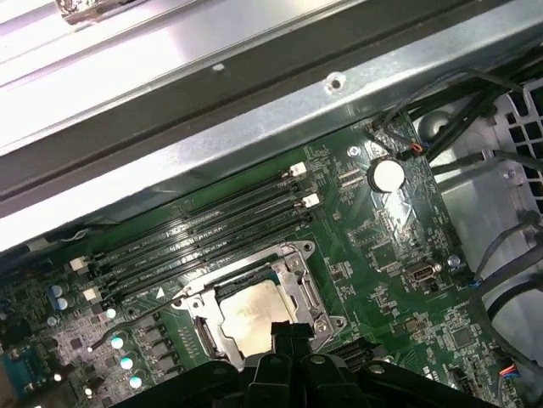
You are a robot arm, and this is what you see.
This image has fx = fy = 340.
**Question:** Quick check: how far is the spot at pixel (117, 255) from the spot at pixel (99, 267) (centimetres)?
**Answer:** 1.3 cm

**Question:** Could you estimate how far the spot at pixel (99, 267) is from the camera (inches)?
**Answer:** 8.5 in

